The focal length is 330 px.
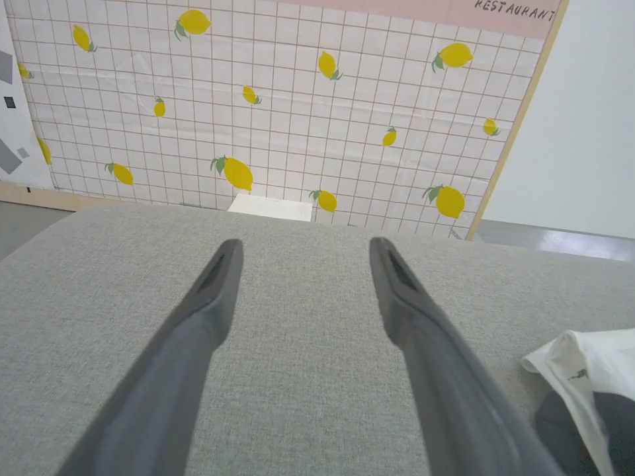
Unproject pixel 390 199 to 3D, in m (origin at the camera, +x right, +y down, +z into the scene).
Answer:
(0.202, -0.110, 0.927)

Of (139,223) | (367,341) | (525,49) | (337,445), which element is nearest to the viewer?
(337,445)

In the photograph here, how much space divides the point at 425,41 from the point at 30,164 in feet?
3.738

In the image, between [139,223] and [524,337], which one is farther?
[139,223]

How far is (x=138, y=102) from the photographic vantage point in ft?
2.598

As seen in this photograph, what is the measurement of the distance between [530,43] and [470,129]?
21.1 cm

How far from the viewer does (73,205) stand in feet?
3.147

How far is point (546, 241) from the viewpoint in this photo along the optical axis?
1.193m

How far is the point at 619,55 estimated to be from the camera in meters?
0.877

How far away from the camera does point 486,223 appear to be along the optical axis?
115.5 cm

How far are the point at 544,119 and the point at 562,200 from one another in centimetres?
29.8

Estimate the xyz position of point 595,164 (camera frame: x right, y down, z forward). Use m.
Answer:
(0.866, -0.230, 1.041)

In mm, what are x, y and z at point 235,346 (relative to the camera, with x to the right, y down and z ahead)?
(-61, 80, 239)

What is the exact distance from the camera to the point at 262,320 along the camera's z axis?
263 millimetres

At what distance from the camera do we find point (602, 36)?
85.2 cm

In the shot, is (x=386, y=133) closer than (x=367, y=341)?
No

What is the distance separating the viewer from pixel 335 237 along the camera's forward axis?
39.5cm

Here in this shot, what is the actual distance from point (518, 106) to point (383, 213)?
40.9cm

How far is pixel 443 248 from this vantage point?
1.321 feet

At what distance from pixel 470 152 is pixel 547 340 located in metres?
0.674

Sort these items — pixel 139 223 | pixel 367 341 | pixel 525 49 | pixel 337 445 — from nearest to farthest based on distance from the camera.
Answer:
pixel 337 445 < pixel 367 341 < pixel 139 223 < pixel 525 49

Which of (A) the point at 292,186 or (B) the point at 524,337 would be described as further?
(A) the point at 292,186

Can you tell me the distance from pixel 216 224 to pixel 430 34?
65.7cm
